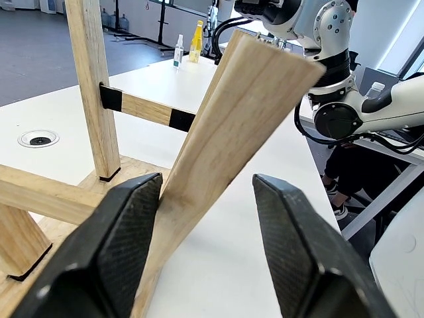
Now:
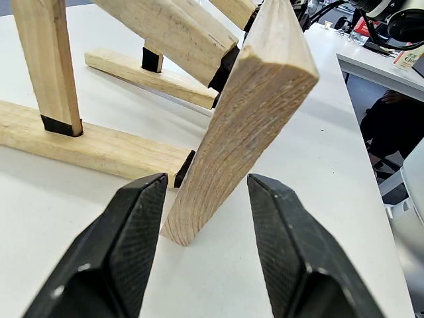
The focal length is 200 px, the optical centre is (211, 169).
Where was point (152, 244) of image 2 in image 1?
on the gripper
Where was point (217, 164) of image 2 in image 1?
moved
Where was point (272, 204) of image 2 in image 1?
on the gripper
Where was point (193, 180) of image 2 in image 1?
moved
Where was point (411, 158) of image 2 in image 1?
[376, 252]
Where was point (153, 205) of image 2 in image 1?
on the gripper
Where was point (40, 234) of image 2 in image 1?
out of view
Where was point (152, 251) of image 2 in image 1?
on the gripper
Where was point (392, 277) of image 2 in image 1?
out of view
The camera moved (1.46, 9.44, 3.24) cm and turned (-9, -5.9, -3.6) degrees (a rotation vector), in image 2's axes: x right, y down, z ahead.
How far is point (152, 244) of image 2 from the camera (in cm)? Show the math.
In image 1: it moves with the camera, so can't triangulate
Estimated depth ≈ 8.3 cm
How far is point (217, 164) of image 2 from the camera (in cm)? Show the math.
In image 1: it moved, so can't triangulate
Estimated depth ≈ 9.2 cm
